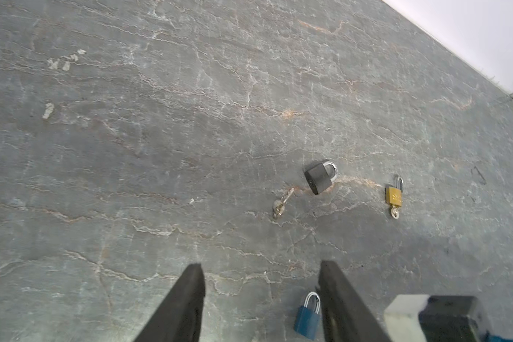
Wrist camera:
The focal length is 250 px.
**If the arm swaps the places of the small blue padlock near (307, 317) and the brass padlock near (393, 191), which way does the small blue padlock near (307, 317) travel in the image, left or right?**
right

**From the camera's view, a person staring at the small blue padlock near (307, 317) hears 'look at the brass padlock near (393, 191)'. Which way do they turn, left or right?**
right

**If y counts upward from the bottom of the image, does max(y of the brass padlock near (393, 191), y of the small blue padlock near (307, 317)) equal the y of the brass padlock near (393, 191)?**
yes

